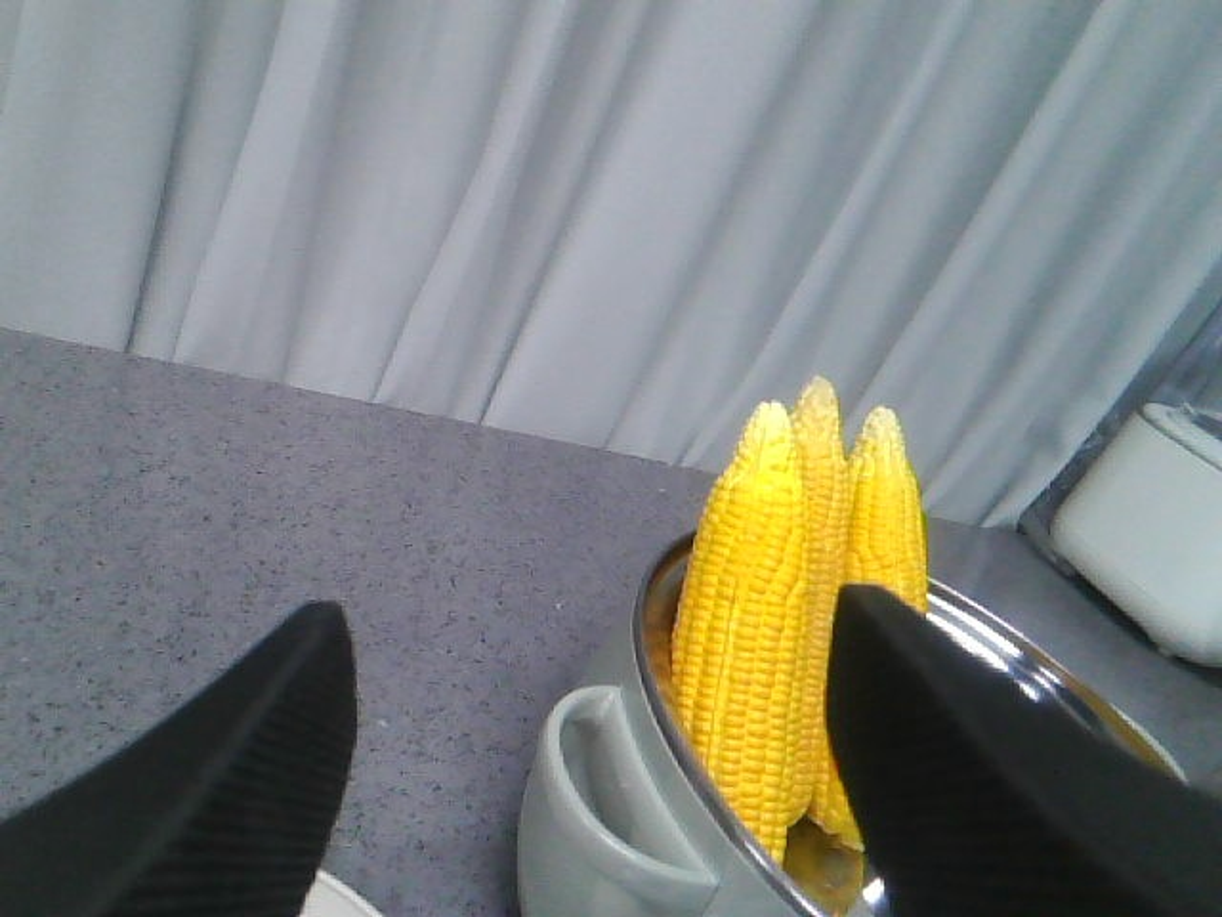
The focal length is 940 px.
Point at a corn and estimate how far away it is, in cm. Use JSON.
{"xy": [739, 654], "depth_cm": 32.7}
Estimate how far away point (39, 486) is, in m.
0.48
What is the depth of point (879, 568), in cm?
40.2
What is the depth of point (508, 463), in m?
0.68
